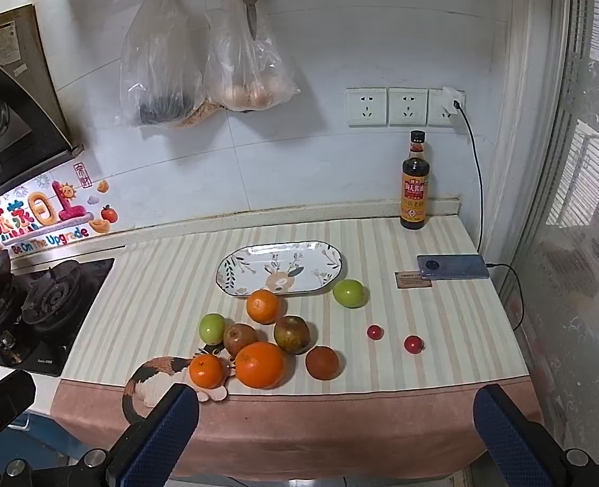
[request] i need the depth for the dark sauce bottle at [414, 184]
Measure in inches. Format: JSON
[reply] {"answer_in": 28.4}
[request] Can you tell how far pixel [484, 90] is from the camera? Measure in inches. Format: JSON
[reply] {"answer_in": 24.1}
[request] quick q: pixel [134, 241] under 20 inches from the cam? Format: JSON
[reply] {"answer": false}
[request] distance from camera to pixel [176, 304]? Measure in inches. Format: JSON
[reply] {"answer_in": 28.2}
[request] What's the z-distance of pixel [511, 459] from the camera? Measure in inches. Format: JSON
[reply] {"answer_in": 2.6}
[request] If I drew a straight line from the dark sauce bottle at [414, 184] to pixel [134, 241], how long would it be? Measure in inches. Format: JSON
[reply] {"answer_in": 32.0}
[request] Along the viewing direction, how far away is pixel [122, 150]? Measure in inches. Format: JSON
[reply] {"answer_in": 30.0}
